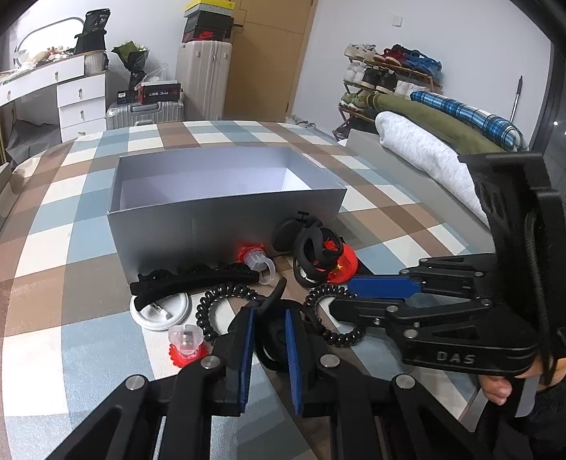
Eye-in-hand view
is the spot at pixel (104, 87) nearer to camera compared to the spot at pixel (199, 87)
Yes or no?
Yes.
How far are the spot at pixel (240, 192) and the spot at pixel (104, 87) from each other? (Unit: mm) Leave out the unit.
1533
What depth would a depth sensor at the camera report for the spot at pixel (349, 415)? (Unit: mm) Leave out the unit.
50
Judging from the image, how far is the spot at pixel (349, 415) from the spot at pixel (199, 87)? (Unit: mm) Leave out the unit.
1735
